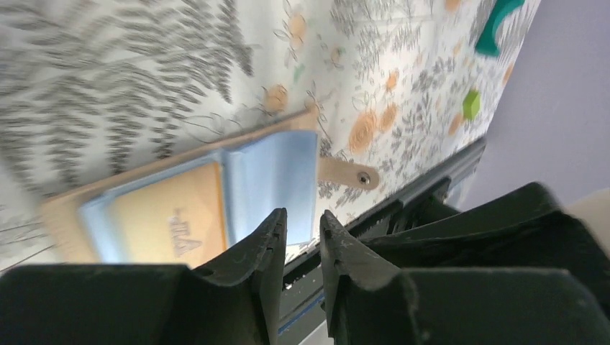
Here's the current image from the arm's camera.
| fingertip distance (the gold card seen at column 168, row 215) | 7 centimetres |
